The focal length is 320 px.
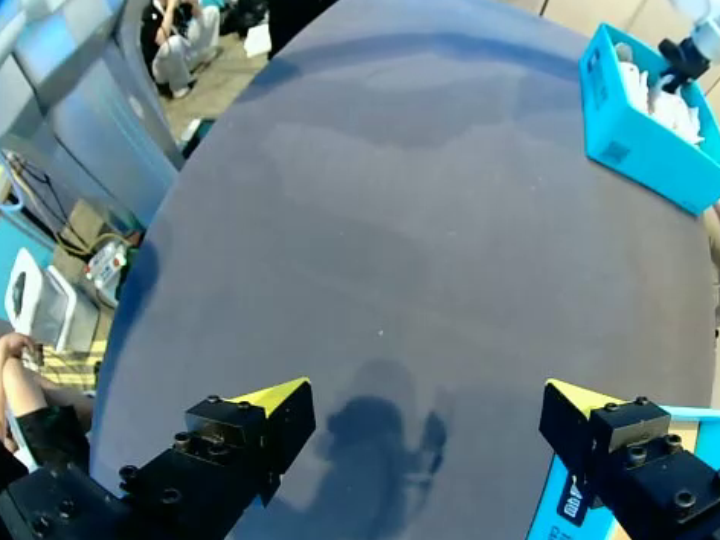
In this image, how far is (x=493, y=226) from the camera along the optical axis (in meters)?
0.39

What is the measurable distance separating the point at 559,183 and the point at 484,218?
0.15 meters

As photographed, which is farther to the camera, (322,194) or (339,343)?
(322,194)

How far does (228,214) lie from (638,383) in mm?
627

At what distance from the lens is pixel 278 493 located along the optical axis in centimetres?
30.5

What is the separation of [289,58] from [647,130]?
67.2 centimetres

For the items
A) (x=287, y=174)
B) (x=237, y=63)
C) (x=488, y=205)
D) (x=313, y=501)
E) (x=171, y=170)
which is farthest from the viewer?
(x=237, y=63)

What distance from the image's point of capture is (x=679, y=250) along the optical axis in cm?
35.2

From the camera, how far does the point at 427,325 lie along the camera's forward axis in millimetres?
358

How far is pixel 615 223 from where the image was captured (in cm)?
38.0

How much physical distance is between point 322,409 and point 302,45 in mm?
682

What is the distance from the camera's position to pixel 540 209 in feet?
1.30

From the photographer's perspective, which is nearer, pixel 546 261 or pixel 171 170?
pixel 546 261

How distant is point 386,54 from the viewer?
535 mm

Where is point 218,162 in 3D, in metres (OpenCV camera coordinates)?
(-0.236, -0.168, 0.467)

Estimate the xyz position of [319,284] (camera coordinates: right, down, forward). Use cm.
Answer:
(-4.9, 1.7, 38.5)

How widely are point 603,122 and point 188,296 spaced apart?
2.242 ft

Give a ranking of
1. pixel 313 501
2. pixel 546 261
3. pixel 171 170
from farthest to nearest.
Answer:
pixel 171 170, pixel 546 261, pixel 313 501

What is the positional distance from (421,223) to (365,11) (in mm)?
628

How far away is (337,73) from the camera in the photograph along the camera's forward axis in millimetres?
519

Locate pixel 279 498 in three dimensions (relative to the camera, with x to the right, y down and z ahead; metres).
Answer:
(-0.110, 0.264, 0.303)

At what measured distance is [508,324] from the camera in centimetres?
34.9
